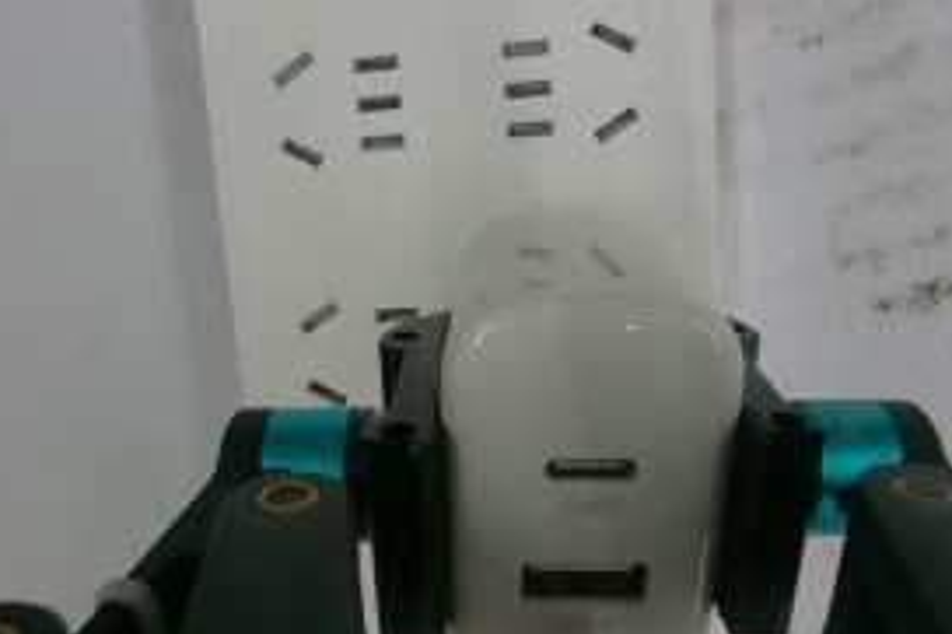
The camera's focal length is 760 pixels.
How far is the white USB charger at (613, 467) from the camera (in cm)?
8.9
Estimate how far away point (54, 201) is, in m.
0.168
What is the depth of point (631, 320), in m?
0.084
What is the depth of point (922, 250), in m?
0.151
